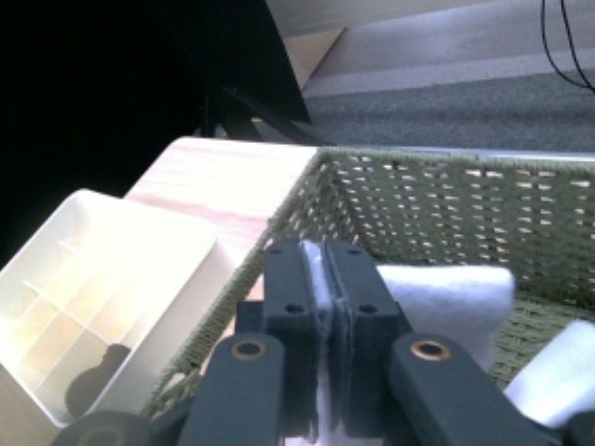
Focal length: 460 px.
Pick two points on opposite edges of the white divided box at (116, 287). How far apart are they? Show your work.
True size: about 20.3 cm
Edge pixels: (25, 388), (182, 216)
Size in pixels = sqrt((182 - 25)^2 + (388 - 216)^2) = 233 px
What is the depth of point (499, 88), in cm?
139.1
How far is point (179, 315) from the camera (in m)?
0.369
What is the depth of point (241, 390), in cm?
6.2
